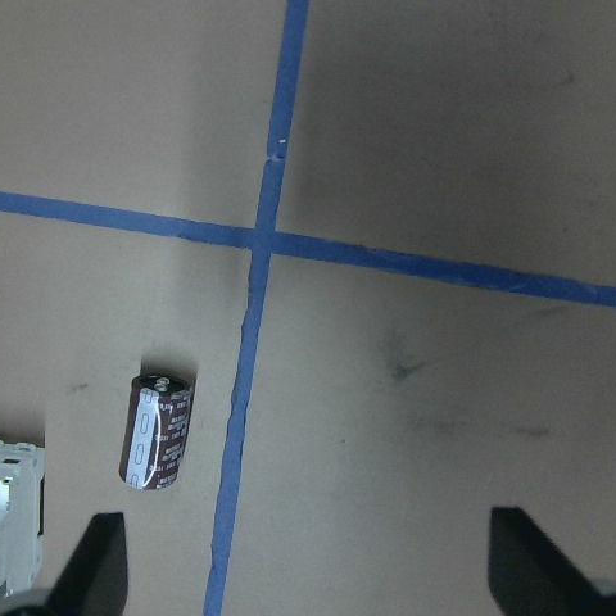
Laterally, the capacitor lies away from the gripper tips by six centimetres left.
